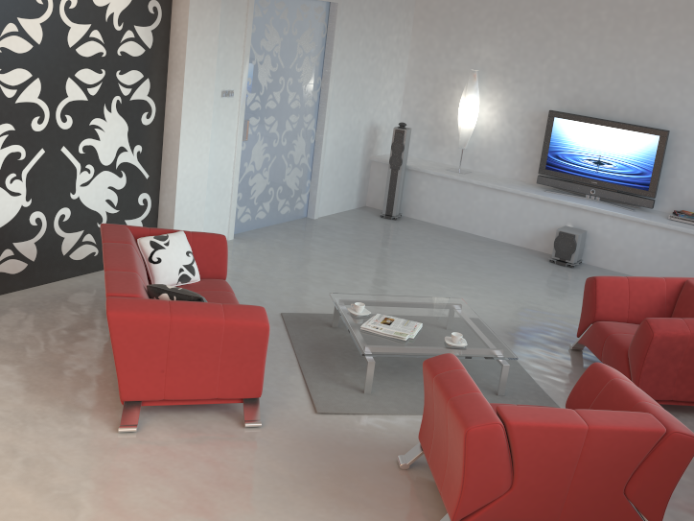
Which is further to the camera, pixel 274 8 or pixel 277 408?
pixel 274 8

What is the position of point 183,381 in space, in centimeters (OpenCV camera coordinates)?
(-94, 69, 496)

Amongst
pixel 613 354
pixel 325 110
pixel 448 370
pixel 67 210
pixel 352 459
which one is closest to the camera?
pixel 448 370

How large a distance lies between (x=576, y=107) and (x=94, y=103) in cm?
560

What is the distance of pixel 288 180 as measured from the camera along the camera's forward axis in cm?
950

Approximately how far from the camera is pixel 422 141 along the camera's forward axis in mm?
10982

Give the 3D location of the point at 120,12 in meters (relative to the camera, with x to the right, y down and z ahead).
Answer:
(-1.83, -1.99, 6.79)

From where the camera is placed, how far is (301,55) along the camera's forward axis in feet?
29.9

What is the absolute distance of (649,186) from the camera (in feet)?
30.4

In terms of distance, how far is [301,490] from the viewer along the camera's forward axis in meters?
4.48

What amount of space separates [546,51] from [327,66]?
2620 millimetres

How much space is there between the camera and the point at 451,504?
13.5 feet

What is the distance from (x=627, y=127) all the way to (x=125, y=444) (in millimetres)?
6751

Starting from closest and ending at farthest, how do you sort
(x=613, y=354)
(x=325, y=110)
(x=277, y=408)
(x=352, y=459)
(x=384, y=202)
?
(x=352, y=459), (x=277, y=408), (x=613, y=354), (x=325, y=110), (x=384, y=202)

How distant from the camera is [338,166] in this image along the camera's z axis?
399 inches

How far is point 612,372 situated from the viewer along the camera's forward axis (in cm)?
468

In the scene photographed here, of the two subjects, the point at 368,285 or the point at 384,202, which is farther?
the point at 384,202

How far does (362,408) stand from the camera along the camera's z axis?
5.44 meters

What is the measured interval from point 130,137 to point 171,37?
0.94 m

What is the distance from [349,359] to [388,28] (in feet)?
17.9

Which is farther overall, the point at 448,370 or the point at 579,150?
the point at 579,150

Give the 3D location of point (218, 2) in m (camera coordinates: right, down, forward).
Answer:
(-1.14, -2.27, 7.41)

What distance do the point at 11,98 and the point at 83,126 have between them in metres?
0.71
